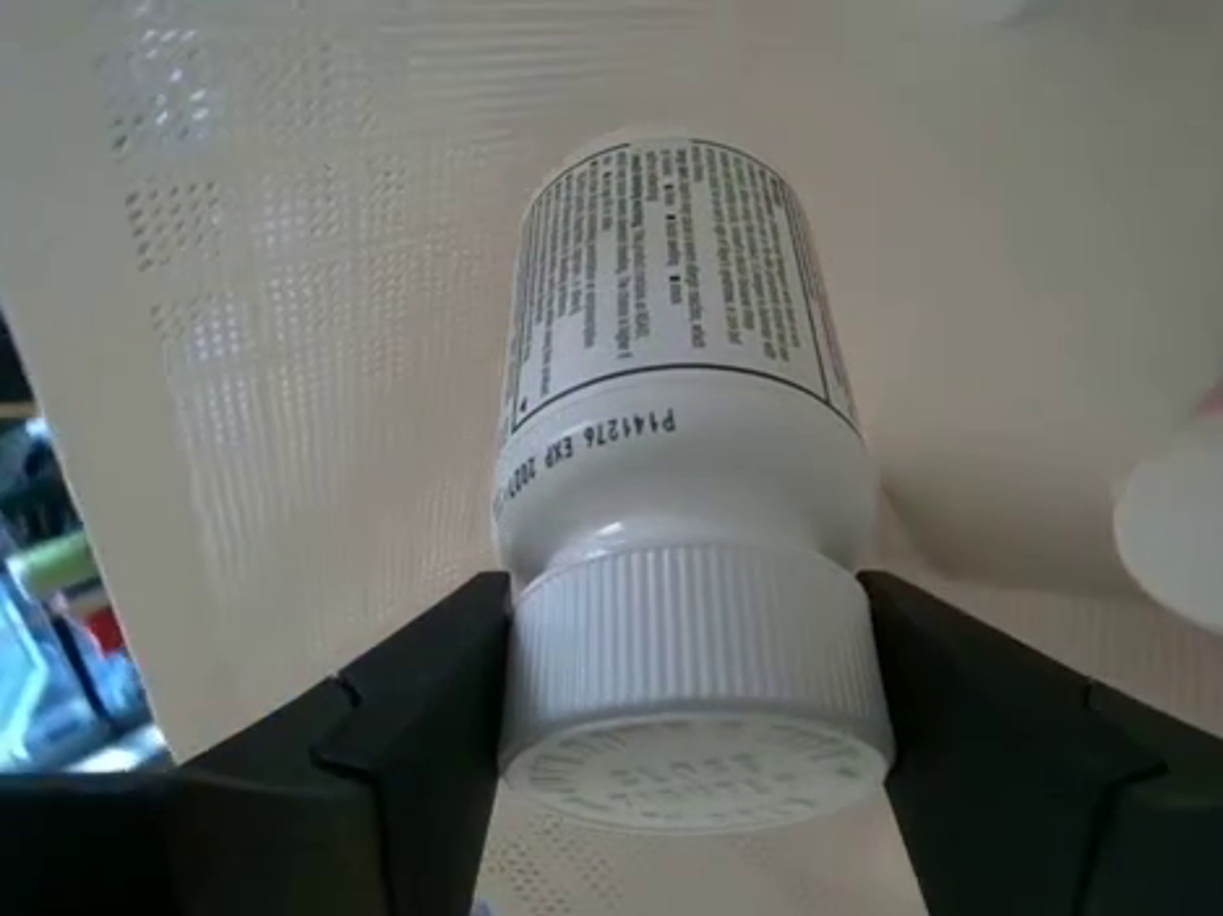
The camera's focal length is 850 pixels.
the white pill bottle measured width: 0.046 m
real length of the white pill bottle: 0.093 m
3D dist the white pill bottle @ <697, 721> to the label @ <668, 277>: 0.055 m
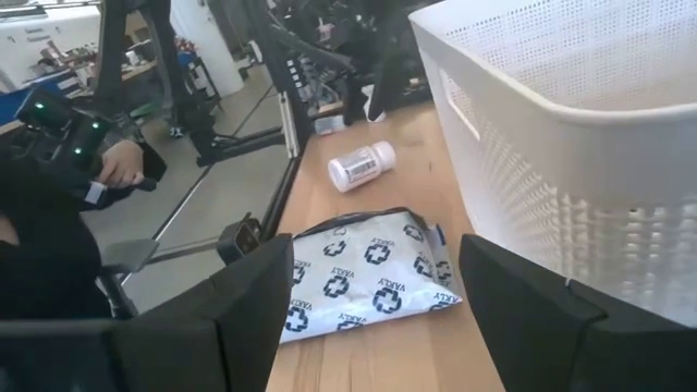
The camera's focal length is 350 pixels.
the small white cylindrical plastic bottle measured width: 0.048 m
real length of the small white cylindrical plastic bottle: 0.103 m
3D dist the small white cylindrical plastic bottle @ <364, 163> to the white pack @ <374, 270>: 0.235 m
